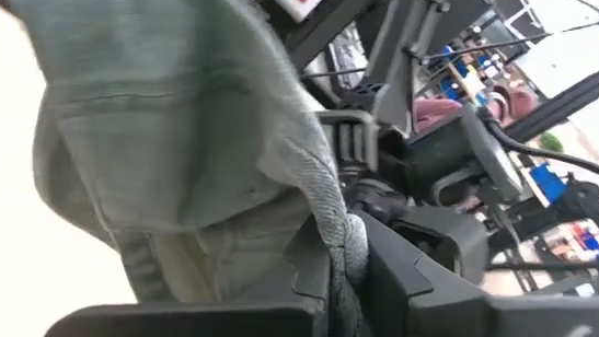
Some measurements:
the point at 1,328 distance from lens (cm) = 28.3
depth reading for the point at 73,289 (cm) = 33.3
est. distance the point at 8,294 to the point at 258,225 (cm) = 30.3
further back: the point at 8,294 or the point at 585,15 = point at 585,15
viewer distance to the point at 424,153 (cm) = 26.9
